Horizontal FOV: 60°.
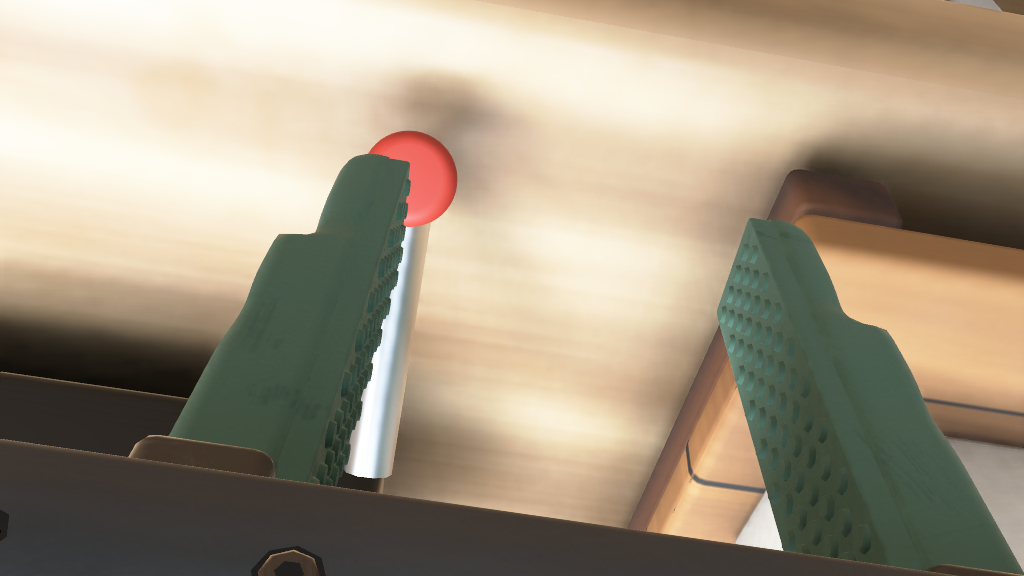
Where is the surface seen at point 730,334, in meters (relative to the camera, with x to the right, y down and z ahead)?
(0.036, 0.008, 0.148)

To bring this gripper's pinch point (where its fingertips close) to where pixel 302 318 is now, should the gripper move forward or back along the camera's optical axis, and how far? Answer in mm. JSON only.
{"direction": "back", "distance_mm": 49}

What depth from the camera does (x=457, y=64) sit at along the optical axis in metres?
0.212

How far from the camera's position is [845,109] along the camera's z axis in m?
0.216

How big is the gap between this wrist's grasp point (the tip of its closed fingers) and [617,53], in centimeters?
7.5

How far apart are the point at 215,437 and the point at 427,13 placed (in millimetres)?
143

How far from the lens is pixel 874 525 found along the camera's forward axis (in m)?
0.091

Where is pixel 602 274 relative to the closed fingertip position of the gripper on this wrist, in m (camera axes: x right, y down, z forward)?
(0.016, 0.004, 0.102)

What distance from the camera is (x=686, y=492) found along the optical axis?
255 mm

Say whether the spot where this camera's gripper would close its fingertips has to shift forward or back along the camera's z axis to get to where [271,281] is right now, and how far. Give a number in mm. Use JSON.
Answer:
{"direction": "back", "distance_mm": 43}

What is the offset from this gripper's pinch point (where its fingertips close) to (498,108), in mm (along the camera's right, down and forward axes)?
(-13, -36, 68)

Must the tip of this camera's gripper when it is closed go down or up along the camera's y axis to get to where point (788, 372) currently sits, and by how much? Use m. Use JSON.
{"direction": "down", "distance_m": 0.020}

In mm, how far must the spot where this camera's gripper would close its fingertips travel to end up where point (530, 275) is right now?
103

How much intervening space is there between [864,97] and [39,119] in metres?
0.206

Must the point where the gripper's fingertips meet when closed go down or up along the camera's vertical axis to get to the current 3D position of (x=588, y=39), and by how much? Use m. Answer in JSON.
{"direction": "up", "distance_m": 0.050}

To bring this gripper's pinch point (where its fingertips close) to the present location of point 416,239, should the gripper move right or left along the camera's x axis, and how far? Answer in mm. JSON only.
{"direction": "left", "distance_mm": 33}

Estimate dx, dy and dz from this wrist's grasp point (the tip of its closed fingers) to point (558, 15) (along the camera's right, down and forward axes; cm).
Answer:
(0.1, -5.4, 5.3)

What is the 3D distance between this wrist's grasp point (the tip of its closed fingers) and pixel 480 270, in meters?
0.104

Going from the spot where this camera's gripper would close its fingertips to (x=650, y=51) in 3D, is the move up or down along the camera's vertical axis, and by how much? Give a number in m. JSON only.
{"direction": "up", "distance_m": 0.047}

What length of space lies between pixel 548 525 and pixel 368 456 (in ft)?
0.510
